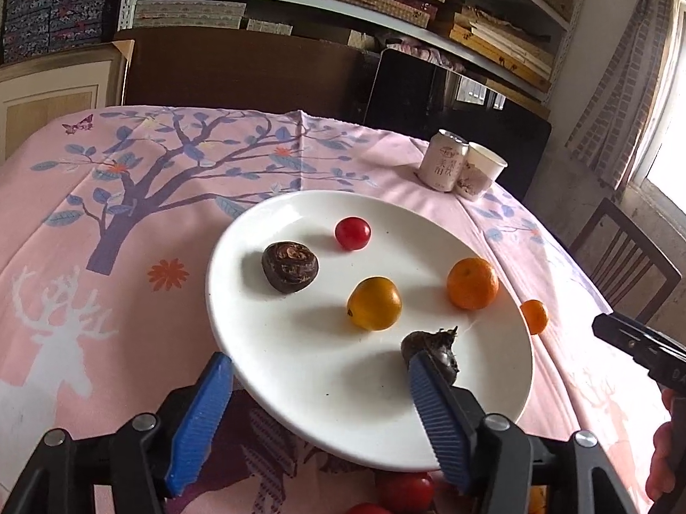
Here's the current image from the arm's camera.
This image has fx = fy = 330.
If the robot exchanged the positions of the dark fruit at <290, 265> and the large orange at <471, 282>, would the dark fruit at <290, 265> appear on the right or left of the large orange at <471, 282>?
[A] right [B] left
[A] right
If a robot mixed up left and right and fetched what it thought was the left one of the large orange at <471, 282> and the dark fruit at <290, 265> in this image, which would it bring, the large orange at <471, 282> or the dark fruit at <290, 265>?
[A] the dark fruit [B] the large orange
[B] the large orange
